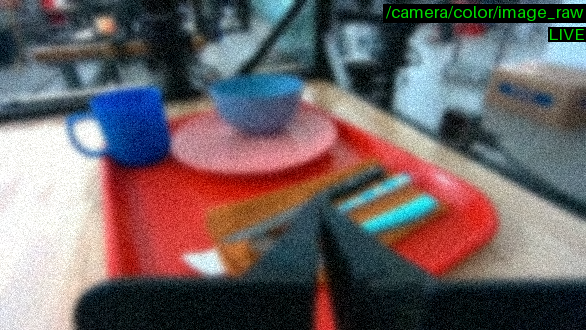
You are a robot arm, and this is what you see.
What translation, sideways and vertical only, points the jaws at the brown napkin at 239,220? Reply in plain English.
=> The move is 6.7 cm left and 9.5 cm down.
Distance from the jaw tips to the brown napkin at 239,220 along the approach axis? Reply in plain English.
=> Still 16.4 cm.
